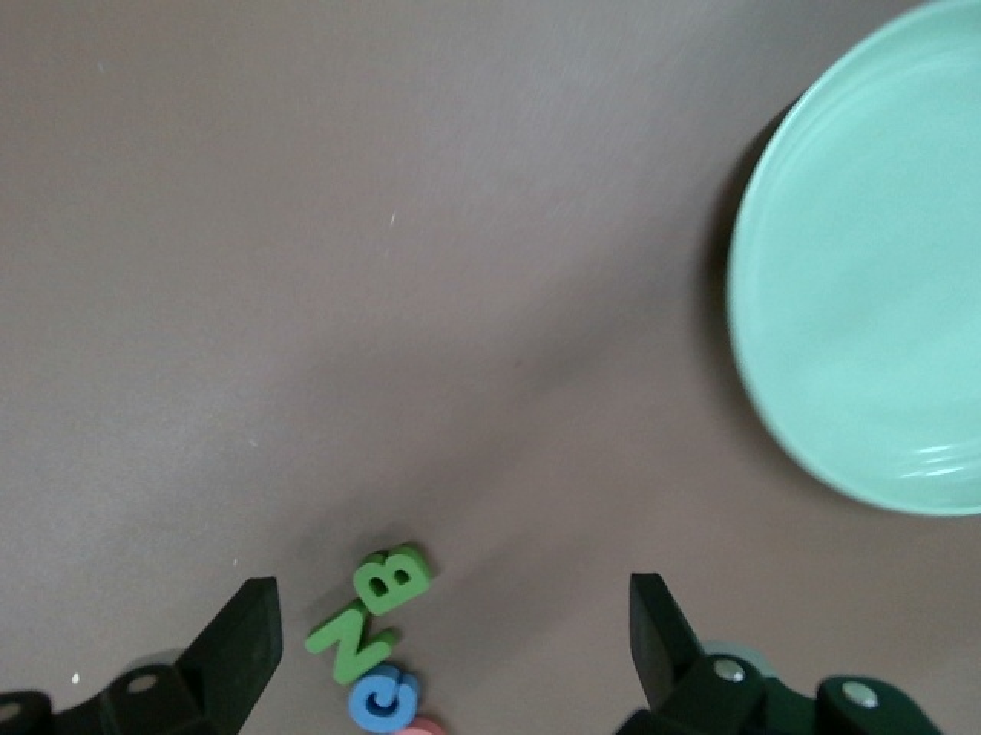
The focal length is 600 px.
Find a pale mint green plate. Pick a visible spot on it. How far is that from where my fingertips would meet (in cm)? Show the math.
Where the fingertips would meet: at (454, 585), depth ≈ 16.4 cm
Pale mint green plate: at (856, 256), depth ≈ 24.4 cm
Forward = object depth - fingertip depth = 24.4 - 16.4 = 8.0 cm
Right of the fingertips ≈ 16.1 cm
Down from the fingertips ≈ -10.7 cm
Straight-line distance = sqrt(forward^2 + right^2 + down^2) = sqrt(8.0^2 + 16.1^2 + (-10.7)^2) = 20.9 cm
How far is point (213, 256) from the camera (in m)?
0.25
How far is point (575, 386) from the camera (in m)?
0.26
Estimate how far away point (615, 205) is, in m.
0.24
